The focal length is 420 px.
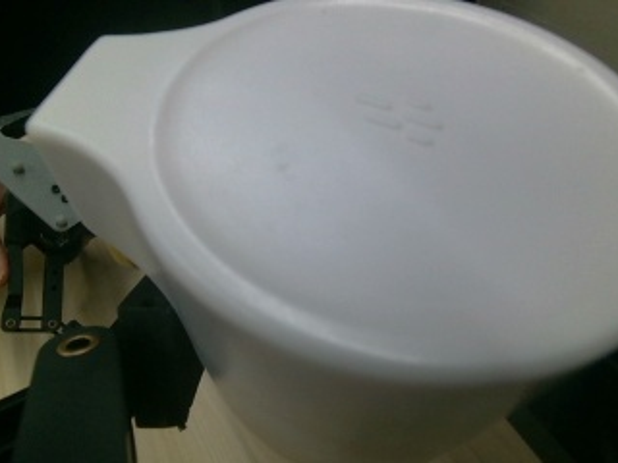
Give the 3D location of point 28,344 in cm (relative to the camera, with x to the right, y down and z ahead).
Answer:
(-20.1, 8.1, 29.7)

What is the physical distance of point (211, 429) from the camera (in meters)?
0.263

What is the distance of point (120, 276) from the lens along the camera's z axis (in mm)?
343

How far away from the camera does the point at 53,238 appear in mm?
273

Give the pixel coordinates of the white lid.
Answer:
[421,182]

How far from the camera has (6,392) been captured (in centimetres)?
27.4

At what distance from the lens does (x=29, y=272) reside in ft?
1.092

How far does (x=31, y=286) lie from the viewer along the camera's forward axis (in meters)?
0.326

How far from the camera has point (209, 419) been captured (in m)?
0.266

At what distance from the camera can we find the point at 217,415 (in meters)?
0.267
